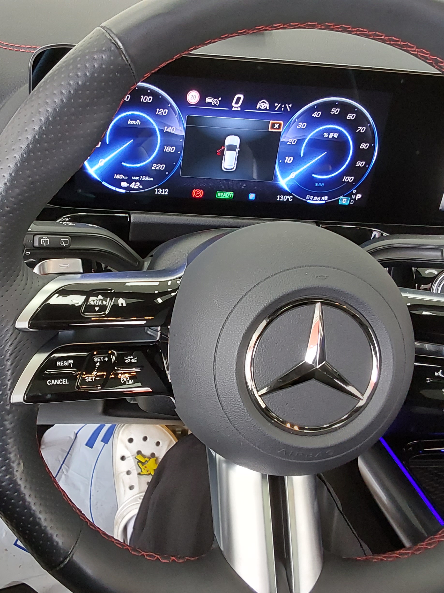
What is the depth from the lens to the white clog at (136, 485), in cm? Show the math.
Opposite edges: (165, 426), (113, 536)
Physical size across the view ≈ 18.4 cm
Size in the image = √((165 - 113)² + (536 - 426)²) = 122 px
Focal length ≈ 640 px
Depth = focal length · physical size / size in the image = 640 · 18.4 / 122 = 96.5 cm
